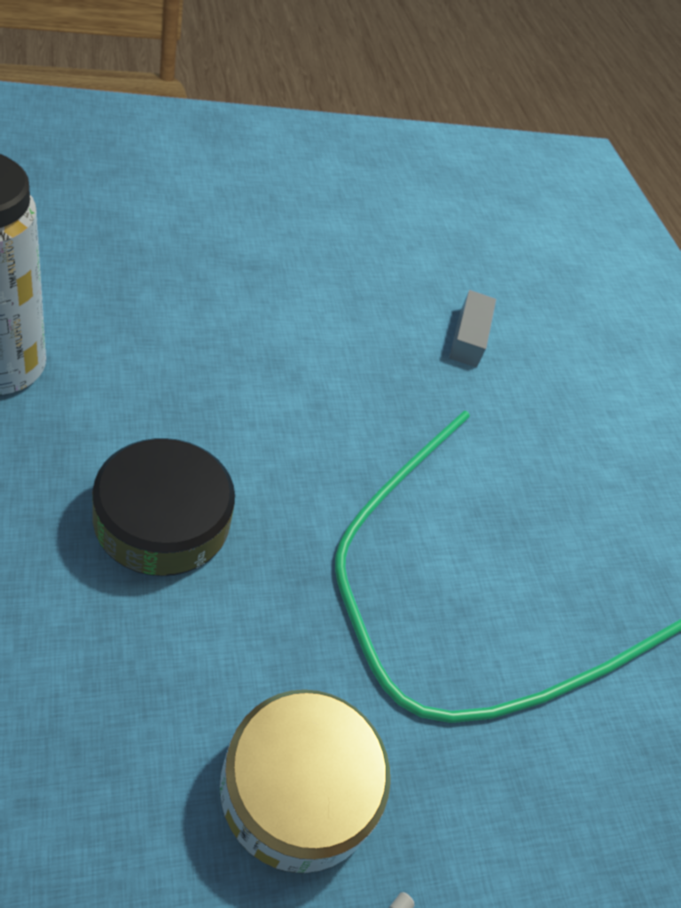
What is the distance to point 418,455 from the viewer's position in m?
0.62

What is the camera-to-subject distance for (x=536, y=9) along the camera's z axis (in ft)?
11.15

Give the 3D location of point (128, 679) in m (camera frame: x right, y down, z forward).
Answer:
(-0.118, 0.125, 0.478)

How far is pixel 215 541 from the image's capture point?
0.52 metres

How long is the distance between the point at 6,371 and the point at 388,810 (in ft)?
1.17

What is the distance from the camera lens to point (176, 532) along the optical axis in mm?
502

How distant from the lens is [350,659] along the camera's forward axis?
51.4cm

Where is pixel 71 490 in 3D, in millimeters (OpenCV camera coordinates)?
(-170, 23, 545)

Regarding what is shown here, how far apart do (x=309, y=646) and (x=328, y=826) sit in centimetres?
11.7

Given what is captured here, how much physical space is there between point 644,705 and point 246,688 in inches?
9.79

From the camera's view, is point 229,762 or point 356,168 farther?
point 356,168

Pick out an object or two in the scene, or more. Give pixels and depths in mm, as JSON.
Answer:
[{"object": "block", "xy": [473, 329], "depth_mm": 694}]

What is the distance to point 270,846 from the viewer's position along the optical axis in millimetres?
410

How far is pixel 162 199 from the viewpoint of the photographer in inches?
29.45

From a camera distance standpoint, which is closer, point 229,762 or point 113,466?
point 229,762

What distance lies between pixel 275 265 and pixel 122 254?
0.12 metres

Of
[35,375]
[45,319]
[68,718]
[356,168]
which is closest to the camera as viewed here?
[68,718]

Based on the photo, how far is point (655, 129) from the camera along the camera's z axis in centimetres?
297.5
